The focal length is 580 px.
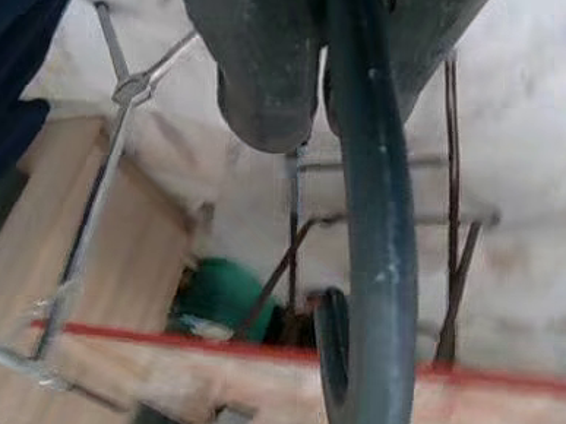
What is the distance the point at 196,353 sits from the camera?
0.951m

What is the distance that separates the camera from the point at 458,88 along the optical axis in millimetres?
1221

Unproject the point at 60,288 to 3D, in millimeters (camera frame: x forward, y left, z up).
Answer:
(896, 340, -116)

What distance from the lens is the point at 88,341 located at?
105.1 centimetres

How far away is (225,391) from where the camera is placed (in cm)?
111.1

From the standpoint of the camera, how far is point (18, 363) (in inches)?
32.93

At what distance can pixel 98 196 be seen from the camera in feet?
3.140

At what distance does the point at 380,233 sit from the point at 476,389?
2.814ft

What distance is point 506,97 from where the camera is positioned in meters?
1.207

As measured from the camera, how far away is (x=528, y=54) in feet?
3.642

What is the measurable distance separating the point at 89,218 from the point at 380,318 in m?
0.933

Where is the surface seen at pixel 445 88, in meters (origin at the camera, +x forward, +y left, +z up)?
(1.221, -0.338, 0.259)

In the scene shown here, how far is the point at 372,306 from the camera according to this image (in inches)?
2.45

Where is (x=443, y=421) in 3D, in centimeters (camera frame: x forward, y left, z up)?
(97.2, -26.1, -34.0)
